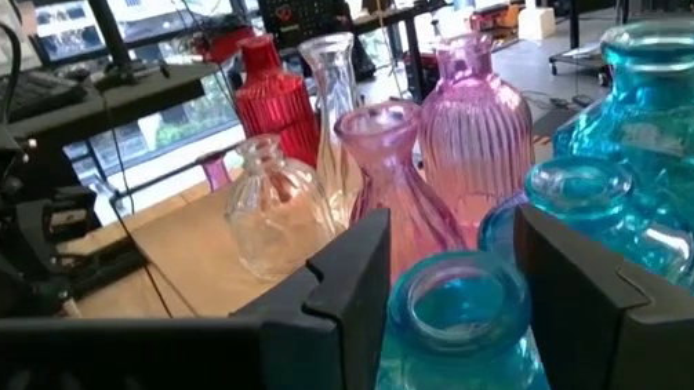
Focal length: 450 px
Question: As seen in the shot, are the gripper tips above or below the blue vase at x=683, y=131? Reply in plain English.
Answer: In the shot, the gripper tips are below the blue vase at x=683, y=131.

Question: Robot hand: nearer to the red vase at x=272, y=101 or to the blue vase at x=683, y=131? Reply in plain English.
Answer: Among the red vase at x=272, y=101 and the blue vase at x=683, y=131, the end effector's fingertips are closer to the blue vase.

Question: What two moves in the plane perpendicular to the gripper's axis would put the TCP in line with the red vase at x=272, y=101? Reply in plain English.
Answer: The in-plane displacement from the gripper axis to the red vase at x=272, y=101 amounts to 12.4 cm to the left and 3.6 cm down.

